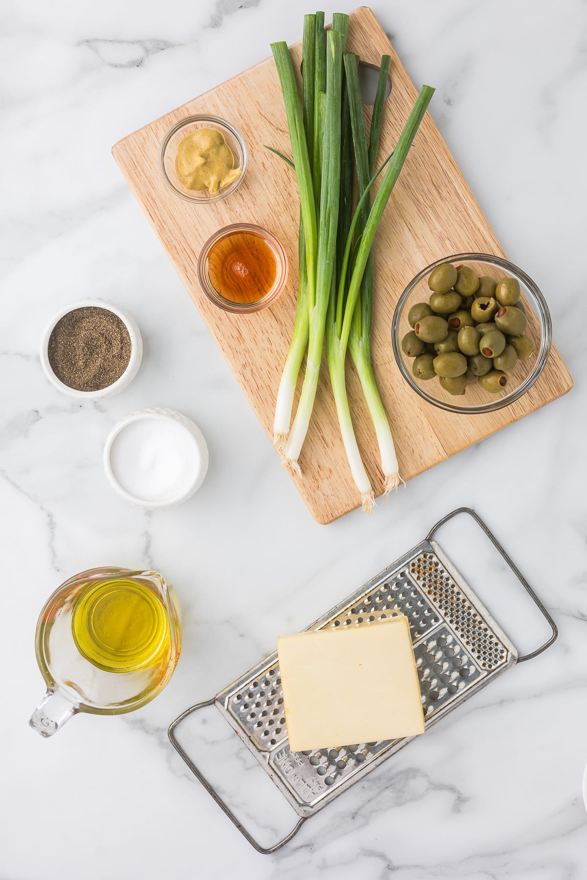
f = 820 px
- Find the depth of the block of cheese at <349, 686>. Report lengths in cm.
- Approx. 55 centimetres.
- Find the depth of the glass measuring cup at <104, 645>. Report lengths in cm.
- Approx. 57 centimetres.
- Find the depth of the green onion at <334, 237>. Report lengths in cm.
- Approx. 54 centimetres.
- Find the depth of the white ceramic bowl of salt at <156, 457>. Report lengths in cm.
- Approx. 58 centimetres.
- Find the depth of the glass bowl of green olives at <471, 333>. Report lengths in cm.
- Approx. 51 centimetres.
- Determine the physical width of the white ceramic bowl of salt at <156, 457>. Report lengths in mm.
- Approx. 69 millimetres.
